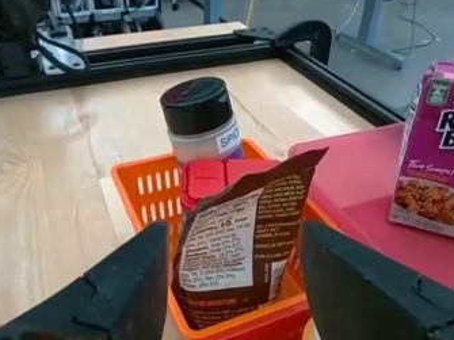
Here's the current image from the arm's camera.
The pink tray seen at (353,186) lies ahead of the gripper tips, along the gripper axis, by 23.1 cm.
The brown packet lies ahead of the gripper tips, along the gripper axis, by 9.7 cm.
Horizontally, the brown packet is offset from the gripper to the right.
The pink tray lies to the gripper's right.
